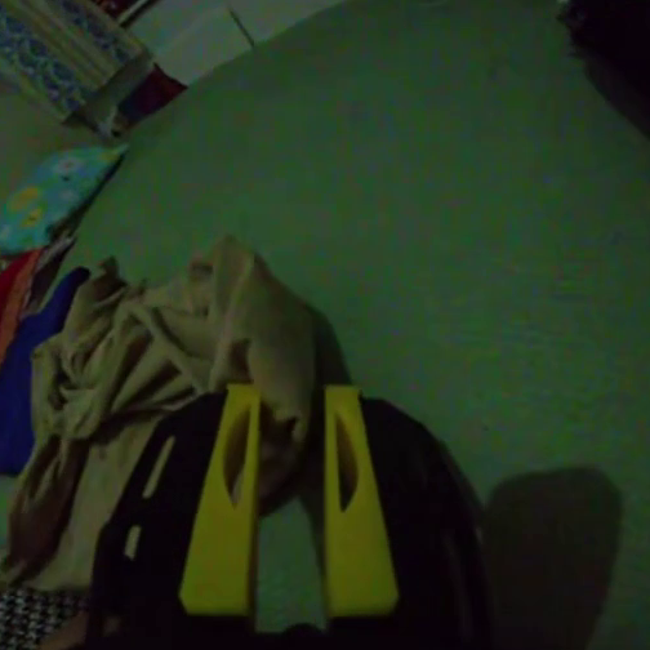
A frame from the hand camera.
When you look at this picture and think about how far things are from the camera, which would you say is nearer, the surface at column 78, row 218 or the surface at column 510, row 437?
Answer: The surface at column 510, row 437 is the nearer one.
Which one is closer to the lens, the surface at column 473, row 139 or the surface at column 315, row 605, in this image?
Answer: The surface at column 315, row 605 is nearer the lens.
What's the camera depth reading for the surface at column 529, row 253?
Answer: It's about 19.9 centimetres away.
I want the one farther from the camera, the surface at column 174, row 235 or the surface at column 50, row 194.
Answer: It would be the surface at column 50, row 194.
